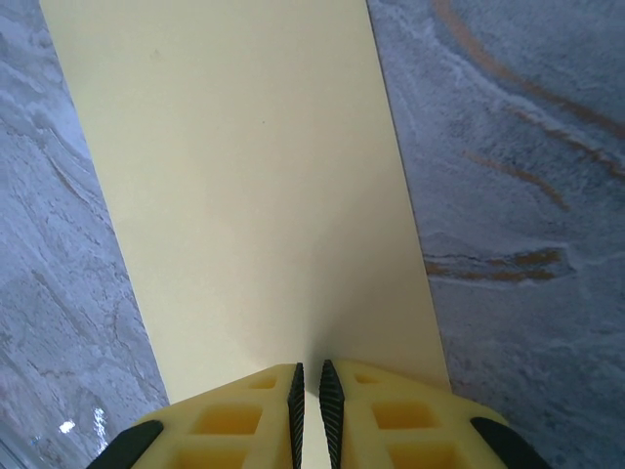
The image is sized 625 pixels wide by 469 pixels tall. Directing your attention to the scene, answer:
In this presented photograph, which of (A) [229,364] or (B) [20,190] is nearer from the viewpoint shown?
(A) [229,364]

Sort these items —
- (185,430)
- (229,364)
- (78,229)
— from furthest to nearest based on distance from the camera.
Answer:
(78,229) > (229,364) > (185,430)

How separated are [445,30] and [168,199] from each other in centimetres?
8.0

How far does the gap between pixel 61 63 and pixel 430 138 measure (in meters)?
0.116

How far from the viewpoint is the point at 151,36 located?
0.095m

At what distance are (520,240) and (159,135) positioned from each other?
9.0 centimetres

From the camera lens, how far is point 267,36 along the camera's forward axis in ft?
0.258

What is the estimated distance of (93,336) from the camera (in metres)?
0.151

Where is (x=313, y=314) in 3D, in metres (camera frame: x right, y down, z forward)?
(0.000, 0.019, 0.090)

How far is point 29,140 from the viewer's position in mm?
138

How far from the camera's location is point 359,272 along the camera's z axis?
0.081 metres

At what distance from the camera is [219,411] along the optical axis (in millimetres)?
71

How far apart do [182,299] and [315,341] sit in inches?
1.83

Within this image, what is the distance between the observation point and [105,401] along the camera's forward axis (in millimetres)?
160

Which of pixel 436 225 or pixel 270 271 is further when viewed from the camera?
pixel 270 271

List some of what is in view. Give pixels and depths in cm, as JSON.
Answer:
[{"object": "paper", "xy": [245, 176], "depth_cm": 9.0}]

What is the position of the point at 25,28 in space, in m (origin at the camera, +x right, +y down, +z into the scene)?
(-0.093, -0.066, 0.122)

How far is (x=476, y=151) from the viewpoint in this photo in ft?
0.211
